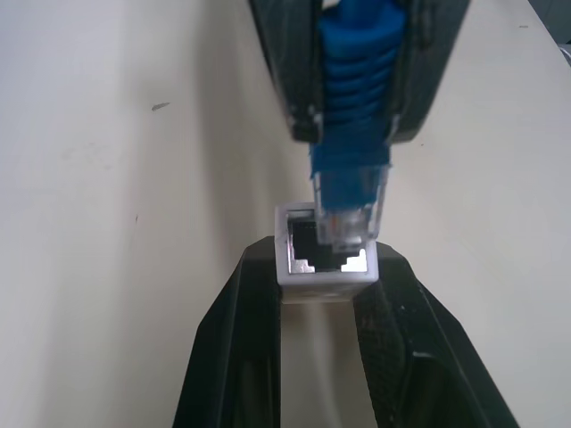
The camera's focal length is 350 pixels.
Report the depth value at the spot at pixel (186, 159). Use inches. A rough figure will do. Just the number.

5

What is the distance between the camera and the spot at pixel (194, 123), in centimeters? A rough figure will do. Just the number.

13

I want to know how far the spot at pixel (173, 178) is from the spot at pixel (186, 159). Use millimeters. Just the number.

9

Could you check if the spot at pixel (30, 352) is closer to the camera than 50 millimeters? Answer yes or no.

no

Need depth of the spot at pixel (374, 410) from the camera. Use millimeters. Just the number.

74

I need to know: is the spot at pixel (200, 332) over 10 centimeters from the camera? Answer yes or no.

no

